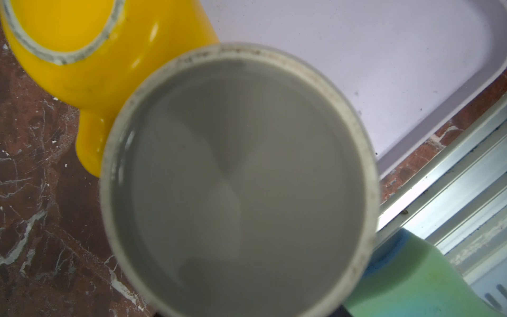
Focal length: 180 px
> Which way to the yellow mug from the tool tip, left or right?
Should be left.
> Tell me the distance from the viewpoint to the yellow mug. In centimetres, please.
Looks like 6.4 centimetres.
